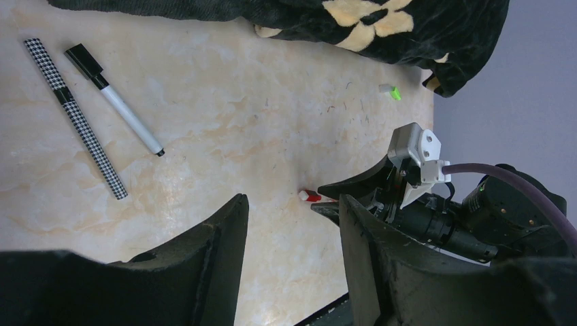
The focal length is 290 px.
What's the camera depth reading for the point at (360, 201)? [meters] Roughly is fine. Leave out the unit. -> 0.33
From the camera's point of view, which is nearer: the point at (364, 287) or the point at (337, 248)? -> point at (364, 287)
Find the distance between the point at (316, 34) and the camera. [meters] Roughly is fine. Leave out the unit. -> 0.31
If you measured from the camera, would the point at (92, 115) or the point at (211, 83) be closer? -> point at (92, 115)
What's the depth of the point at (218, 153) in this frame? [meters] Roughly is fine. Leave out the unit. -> 0.32
